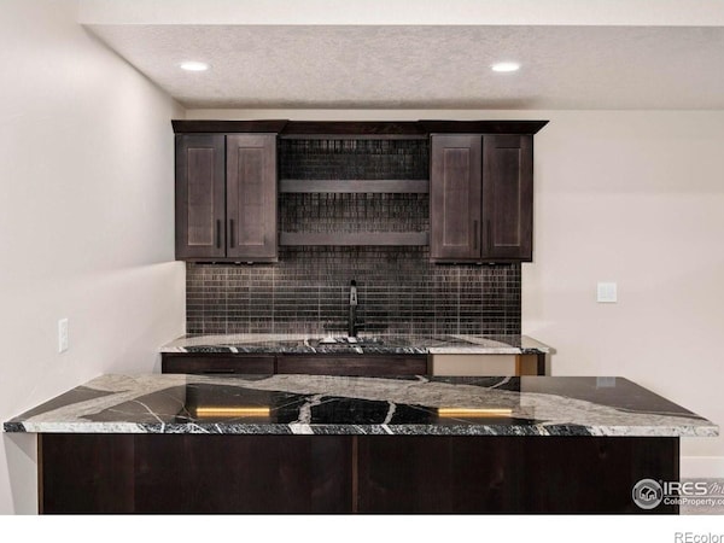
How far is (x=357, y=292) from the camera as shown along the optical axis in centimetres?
434

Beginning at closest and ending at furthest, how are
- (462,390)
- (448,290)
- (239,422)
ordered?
(239,422) < (462,390) < (448,290)

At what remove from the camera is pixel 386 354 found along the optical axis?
148 inches

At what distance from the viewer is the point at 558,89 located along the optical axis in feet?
12.2

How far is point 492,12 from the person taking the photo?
2.64 meters

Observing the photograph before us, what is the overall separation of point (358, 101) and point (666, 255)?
219 centimetres

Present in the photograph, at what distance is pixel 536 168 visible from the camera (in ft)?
14.0

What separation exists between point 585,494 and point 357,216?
263 centimetres

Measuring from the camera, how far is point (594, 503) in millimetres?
2048

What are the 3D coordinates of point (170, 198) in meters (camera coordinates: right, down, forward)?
(-1.13, -0.43, 3.96)

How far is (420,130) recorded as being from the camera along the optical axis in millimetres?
4053

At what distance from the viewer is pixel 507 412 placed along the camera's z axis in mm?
2117

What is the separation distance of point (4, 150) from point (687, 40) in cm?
267

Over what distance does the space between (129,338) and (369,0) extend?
1.91 meters

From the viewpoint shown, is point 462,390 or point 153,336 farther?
point 153,336

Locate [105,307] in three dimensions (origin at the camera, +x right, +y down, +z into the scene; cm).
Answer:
(-111, 15, 291)

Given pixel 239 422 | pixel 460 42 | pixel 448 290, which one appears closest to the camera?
pixel 239 422

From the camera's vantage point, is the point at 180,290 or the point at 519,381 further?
the point at 180,290

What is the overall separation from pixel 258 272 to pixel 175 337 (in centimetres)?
67

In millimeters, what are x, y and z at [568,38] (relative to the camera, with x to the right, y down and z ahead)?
(865, -976, 2788)

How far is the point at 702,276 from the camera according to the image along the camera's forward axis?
429 cm

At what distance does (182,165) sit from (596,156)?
2.59 m

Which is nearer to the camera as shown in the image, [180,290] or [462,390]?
[462,390]
